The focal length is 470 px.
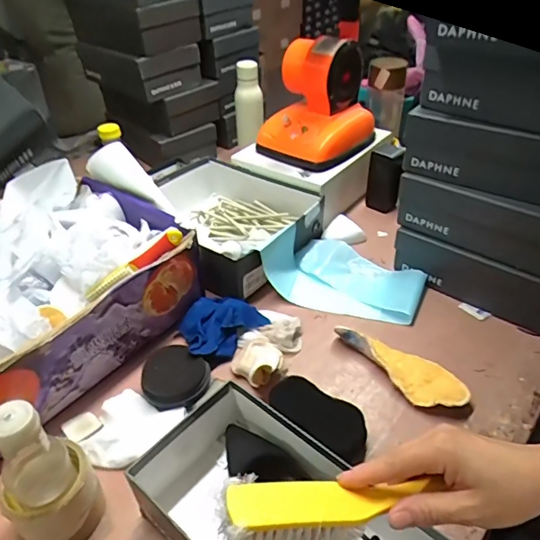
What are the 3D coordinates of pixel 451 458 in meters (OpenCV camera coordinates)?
(0.128, 0.133, 0.334)

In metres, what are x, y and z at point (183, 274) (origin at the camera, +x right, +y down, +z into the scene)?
(-0.129, 0.007, 0.708)

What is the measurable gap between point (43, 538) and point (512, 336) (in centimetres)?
66.2

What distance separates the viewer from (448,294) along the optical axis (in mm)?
786

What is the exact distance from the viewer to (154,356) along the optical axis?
0.666 meters

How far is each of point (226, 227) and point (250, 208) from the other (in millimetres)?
76

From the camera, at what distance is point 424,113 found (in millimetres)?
687

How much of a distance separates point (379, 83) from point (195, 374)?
697 millimetres

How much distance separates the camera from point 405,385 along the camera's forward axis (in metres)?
0.638

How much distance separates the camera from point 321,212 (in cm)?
87.3

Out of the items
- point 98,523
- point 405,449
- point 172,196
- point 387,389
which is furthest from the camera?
point 172,196

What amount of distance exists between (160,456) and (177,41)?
0.840 metres

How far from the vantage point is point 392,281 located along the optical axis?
0.817 meters

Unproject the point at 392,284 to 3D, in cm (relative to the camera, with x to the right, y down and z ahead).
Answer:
(21.0, 2.4, 81.1)

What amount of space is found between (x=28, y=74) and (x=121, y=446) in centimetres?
227.9

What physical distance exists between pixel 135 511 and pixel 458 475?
0.365 meters

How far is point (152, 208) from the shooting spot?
74.6 centimetres

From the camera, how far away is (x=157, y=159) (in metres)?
1.125

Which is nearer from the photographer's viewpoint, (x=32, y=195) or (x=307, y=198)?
(x=32, y=195)

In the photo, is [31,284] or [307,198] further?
[307,198]

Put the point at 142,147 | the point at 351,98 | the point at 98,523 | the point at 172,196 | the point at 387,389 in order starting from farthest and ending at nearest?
1. the point at 142,147
2. the point at 172,196
3. the point at 351,98
4. the point at 387,389
5. the point at 98,523

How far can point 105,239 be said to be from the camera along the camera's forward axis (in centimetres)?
72.6

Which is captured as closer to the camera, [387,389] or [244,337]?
[387,389]
